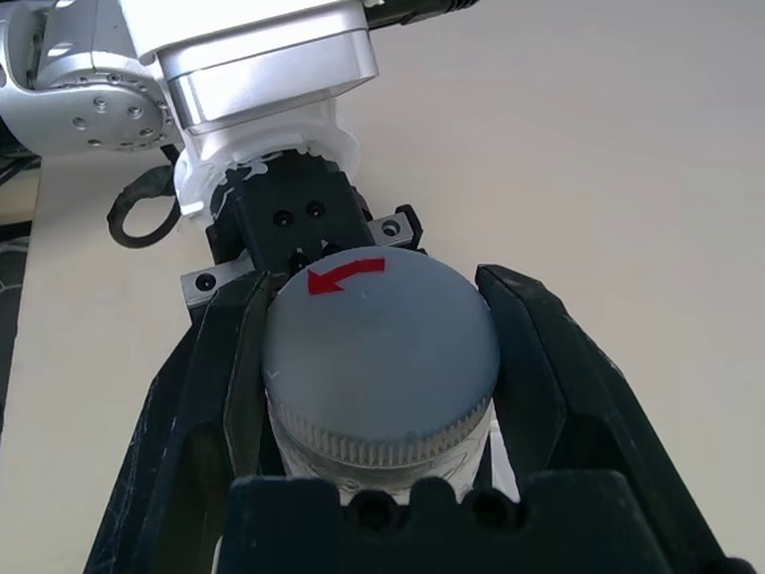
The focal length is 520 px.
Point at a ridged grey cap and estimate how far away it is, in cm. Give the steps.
Location: (381, 355)
Opposite edges: (264, 375), (497, 375)
Size in pixels = 497 − 264 = 233 px
Physical size ≈ 4.5 cm
Depth = focal length × physical size / size in pixels = 520 × 4.5 / 233 = 10.0 cm
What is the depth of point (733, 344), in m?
0.315
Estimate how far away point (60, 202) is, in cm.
38.5
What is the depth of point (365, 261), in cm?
11.7
